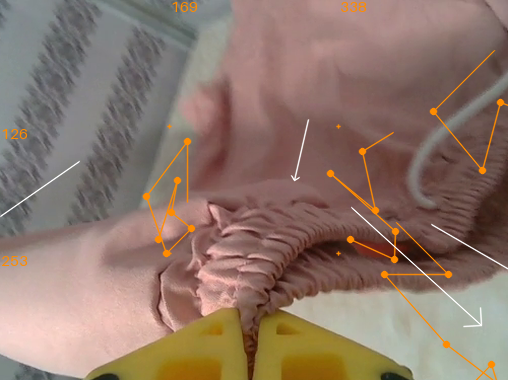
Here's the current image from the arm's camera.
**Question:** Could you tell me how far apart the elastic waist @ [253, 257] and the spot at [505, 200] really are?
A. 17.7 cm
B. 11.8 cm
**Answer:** A. 17.7 cm

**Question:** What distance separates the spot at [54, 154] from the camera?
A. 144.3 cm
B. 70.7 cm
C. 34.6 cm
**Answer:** B. 70.7 cm

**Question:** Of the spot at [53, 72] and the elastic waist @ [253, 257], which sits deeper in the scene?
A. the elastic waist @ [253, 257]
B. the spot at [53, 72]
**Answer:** B. the spot at [53, 72]

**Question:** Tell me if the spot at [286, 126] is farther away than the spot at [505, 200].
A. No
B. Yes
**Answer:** B. Yes

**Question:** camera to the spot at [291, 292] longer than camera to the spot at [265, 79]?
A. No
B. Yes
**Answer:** A. No

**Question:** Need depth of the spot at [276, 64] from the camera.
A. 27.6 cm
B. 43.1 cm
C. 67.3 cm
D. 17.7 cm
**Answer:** B. 43.1 cm

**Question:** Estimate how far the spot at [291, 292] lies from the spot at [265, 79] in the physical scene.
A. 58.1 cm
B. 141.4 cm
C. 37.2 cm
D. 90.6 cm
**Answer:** C. 37.2 cm

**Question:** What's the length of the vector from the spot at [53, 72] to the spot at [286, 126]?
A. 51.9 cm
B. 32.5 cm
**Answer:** A. 51.9 cm

